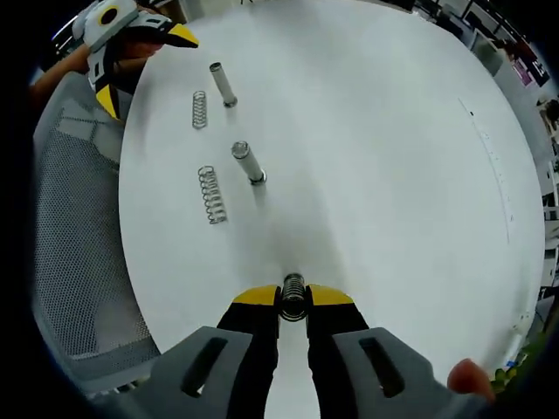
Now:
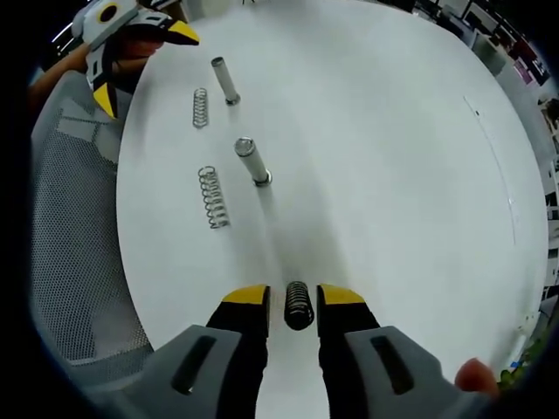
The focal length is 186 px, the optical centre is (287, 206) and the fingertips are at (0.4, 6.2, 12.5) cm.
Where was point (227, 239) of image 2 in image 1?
[225, 234]
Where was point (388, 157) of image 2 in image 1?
[380, 158]
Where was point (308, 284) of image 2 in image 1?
[305, 278]
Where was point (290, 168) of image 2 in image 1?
[284, 167]
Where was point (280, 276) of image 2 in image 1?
[278, 270]
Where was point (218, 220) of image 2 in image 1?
[216, 216]
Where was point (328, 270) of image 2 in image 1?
[324, 265]
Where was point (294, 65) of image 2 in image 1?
[290, 67]
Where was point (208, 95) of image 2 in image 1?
[206, 97]
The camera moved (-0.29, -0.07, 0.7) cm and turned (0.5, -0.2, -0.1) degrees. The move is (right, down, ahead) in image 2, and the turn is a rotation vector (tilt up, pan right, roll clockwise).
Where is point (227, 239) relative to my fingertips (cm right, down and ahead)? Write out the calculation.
In image 1: (225, 234)
Lens distortion: small
Without the rotation = (225, 234) rotated by (-0.5, 0.2, 0.1) degrees = (226, 236)
Parallax in y = 236 - 239 = -3 px, too small to triangulate
Depth by eye ≈ 14.3 cm
Right of the camera ≈ -4.8 cm
Down from the camera ≈ 2.7 cm
Offset = (right, down, depth) - fingertips = (-4.8, 2.7, 14.3) - (0.4, 6.2, 12.5) = (-5.2, -3.5, 1.8) cm
Would the fingertips close on that exact spot? no
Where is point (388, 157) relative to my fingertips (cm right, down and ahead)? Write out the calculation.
In image 1: (380, 158)
Lens distortion: too large to triangulate
Depth by eye ≈ 15.2 cm
Right of the camera ≈ 9.5 cm
Down from the camera ≈ -4.6 cm
Offset = (right, down, depth) - fingertips = (9.5, -4.6, 15.2) - (0.4, 6.2, 12.5) = (9.1, -10.8, 2.7) cm
Would the fingertips close on that exact spot? no
